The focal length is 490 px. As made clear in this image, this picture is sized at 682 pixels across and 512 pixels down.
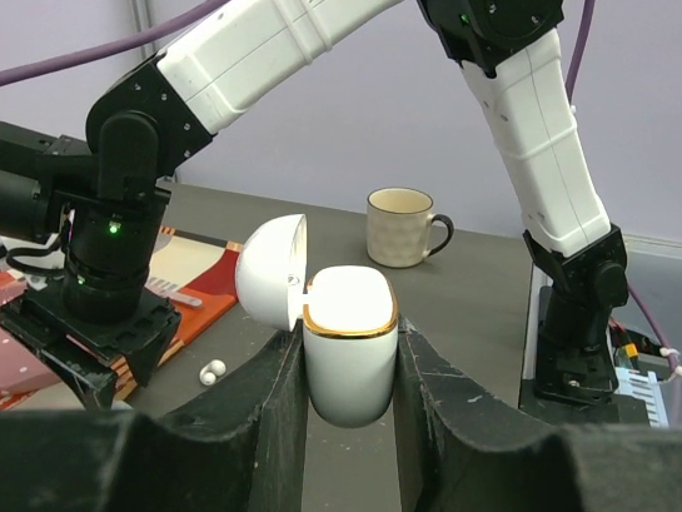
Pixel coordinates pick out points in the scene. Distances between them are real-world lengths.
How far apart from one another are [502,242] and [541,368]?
0.970 feet

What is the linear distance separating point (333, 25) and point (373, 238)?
394 millimetres

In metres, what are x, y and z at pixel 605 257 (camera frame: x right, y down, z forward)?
(0.240, 0.001, 0.438)

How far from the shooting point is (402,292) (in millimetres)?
627

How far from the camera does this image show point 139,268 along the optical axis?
13.99 inches

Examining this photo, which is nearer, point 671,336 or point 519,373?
point 519,373

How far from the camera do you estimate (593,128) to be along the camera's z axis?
2.319 feet

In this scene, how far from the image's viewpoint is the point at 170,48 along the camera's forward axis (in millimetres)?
294

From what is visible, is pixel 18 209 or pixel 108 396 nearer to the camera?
pixel 18 209

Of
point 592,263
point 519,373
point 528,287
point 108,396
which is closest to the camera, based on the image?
point 108,396

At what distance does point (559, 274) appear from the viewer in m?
0.452

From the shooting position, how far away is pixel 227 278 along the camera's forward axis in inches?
25.16

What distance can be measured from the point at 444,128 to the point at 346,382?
72.9cm

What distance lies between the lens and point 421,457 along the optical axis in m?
0.076

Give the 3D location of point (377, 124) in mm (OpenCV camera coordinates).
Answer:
(61, -219, 819)

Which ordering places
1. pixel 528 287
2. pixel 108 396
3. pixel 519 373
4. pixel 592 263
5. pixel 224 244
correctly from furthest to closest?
pixel 224 244 → pixel 528 287 → pixel 519 373 → pixel 592 263 → pixel 108 396

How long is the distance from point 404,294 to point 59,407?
0.394 meters

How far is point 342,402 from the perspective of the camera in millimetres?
111

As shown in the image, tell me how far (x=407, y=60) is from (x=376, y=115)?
0.100 metres

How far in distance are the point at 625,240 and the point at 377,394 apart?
76.0 centimetres

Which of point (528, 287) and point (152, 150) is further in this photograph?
point (528, 287)

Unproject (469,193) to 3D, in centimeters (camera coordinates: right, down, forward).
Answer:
(21.5, -10.4, 81.5)

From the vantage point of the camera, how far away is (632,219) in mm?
741
